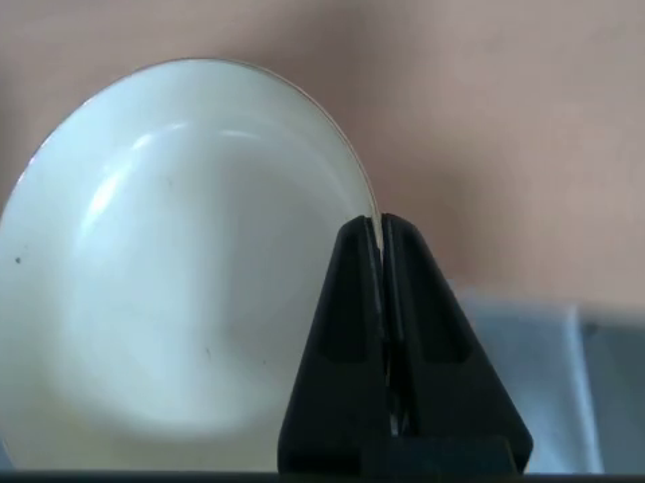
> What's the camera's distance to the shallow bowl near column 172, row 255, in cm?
It's about 16.5 cm away.
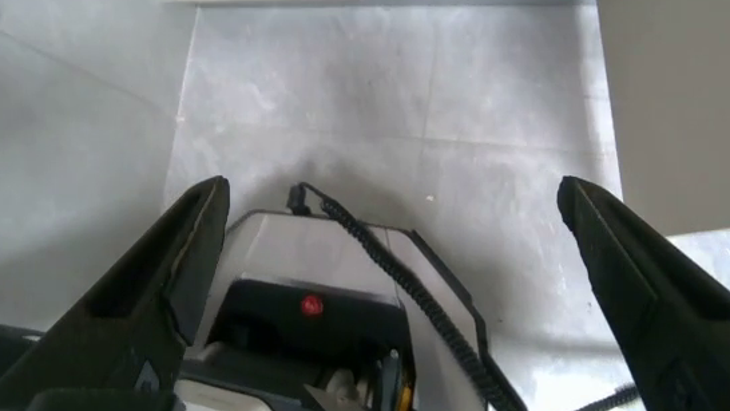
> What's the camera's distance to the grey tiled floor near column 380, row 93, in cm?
It's about 87.5 cm away.
